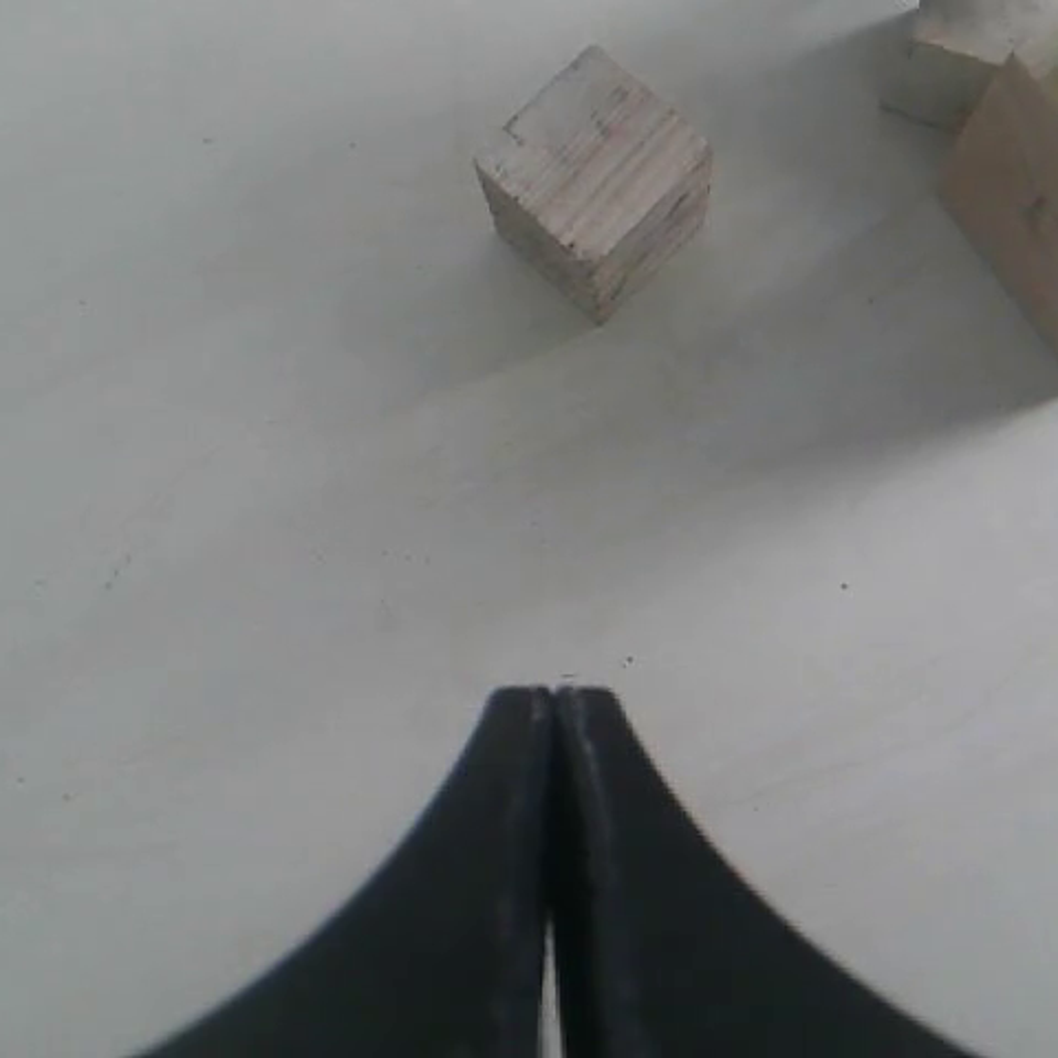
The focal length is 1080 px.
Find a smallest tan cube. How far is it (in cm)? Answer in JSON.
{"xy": [596, 181], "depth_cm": 31.0}
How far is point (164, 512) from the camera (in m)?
0.356
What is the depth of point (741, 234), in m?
0.354
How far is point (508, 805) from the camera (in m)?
0.090
